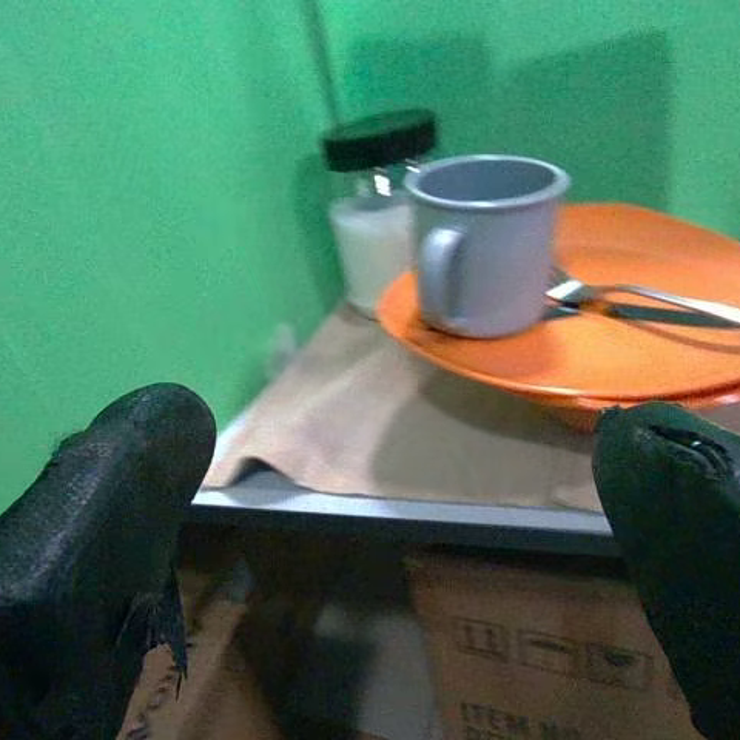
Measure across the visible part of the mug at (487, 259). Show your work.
Physical size ≈ 10.5 cm
Edges: (487, 154), (487, 338)
Apparent size = 338 − 154 = 184 px
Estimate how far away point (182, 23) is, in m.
0.389
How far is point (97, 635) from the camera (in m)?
0.065
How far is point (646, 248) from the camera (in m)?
0.398
